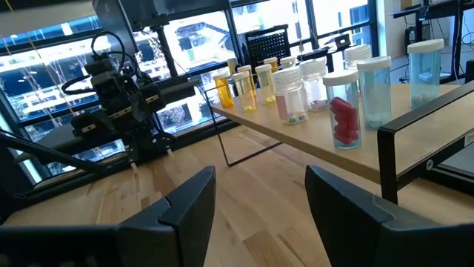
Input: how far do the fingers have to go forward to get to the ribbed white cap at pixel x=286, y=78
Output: Projected onto the approach axis, the distance from the fingertips to the ribbed white cap at pixel x=286, y=78 comes to 0.181 meters.
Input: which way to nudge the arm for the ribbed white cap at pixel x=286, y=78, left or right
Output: To bring the tool in line with the ribbed white cap at pixel x=286, y=78, nudge it right.
